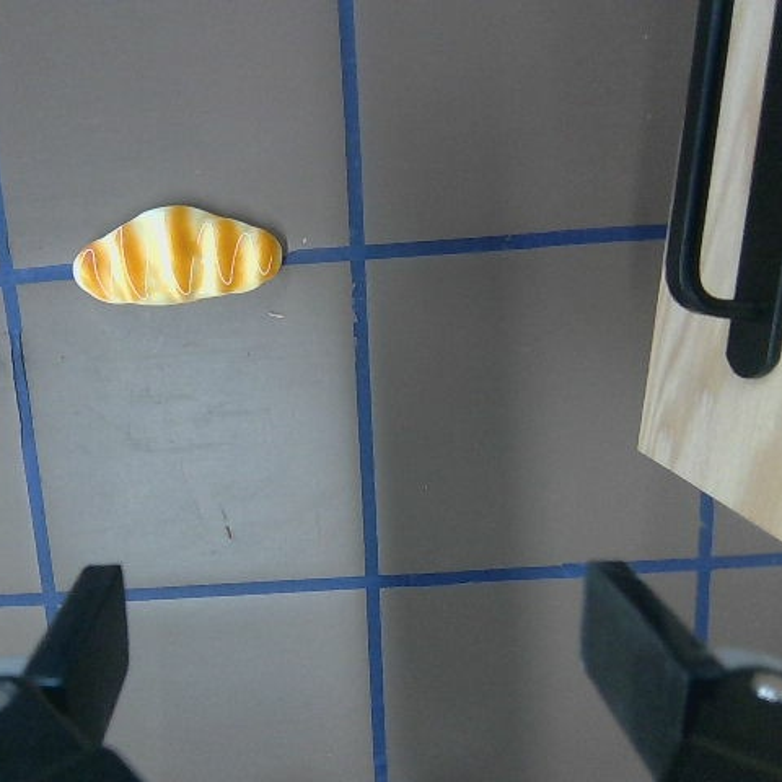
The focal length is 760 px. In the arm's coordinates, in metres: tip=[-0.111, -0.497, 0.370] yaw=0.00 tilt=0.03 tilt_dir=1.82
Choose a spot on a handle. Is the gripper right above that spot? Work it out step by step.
Handle: at (755, 313)
Spot straight below the gripper: (333, 348)
Offset right in the image ≈ 0.148 m
Offset up in the image ≈ 0.043 m
Image right, in the arm's axes = (cos(yaw), sin(yaw)) = (cos(0.00), sin(0.00)) = (1.000, 0.000)
Image up, in the arm's axes = (-sin(yaw), cos(yaw)) = (0.000, 1.000)
Move = offset right · image right + offset up · image up = 0.148 · (1.000, 0.000) + 0.043 · (0.000, 1.000) = (0.148, 0.043) m
Goal = tip + move = (-0.111, -0.497) + (0.148, 0.043) = (0.037, -0.454) m
Distance to move = √(0.148² + 0.043²) = 0.154 m
Lined up (within 0.02 m)? 0.154 ≥ 0.02, so no
